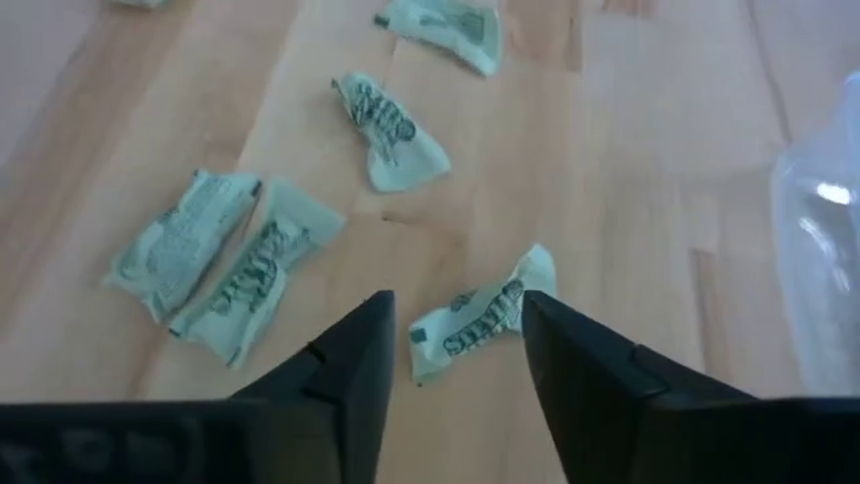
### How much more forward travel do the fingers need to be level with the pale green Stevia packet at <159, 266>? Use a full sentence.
The forward offset of the pale green Stevia packet at <159, 266> from the gripper's fingertips along the tool axis is 26 millimeters.

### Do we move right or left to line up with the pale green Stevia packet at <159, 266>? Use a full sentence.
In the photo, the pale green Stevia packet at <159, 266> is found to the left of the gripper.

